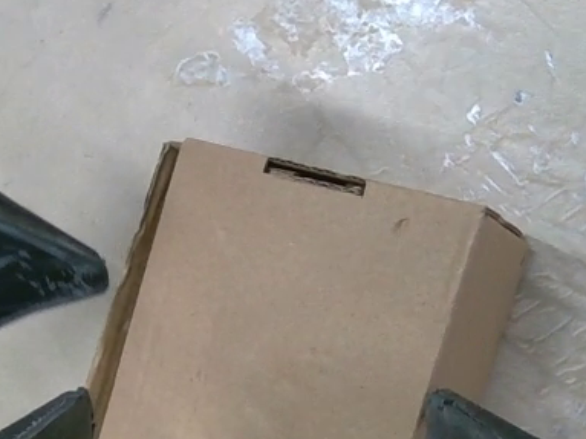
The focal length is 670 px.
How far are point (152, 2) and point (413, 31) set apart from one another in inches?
4.58

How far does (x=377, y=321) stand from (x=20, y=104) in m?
0.225

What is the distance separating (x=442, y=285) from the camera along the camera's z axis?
0.506 ft

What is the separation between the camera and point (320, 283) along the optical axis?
16.8 cm

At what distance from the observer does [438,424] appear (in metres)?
0.136

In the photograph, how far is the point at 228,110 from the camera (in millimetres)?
253

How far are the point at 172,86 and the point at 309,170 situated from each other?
11.3 cm

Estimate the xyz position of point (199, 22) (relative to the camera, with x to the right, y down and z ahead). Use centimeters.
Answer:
(-3.7, -7.7, 26.6)

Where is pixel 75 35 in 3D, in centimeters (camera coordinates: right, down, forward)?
(-9.7, -8.1, 29.8)

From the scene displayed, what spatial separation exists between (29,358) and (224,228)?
0.149 meters

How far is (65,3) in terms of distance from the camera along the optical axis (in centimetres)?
30.5

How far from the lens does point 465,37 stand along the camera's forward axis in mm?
215

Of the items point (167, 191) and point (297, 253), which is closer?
point (297, 253)

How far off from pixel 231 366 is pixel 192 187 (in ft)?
0.172

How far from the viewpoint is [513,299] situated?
7.58 inches

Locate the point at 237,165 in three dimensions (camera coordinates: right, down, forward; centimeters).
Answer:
(-1.5, -1.4, 18.5)

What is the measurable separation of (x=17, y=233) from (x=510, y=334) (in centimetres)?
15.4

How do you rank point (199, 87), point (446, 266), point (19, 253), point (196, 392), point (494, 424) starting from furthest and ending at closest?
point (199, 87), point (19, 253), point (196, 392), point (446, 266), point (494, 424)

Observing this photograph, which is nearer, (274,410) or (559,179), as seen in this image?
(274,410)

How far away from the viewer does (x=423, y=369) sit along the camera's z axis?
0.153m

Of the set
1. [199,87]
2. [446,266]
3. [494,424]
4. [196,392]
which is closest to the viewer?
[494,424]

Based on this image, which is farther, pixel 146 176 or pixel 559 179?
pixel 146 176

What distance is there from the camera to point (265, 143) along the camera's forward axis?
0.799 ft
